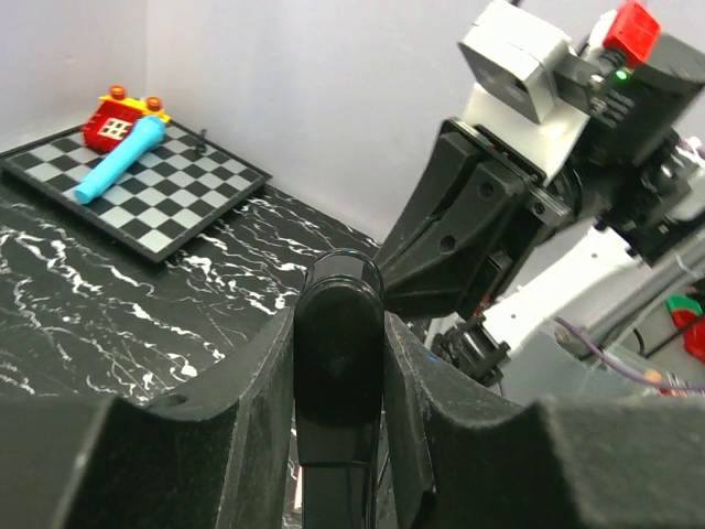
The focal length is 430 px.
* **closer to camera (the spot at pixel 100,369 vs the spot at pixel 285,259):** spot at pixel 100,369
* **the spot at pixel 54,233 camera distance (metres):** 0.618
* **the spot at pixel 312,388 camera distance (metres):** 0.133
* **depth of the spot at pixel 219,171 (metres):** 0.807
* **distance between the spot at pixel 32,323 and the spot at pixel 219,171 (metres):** 0.408
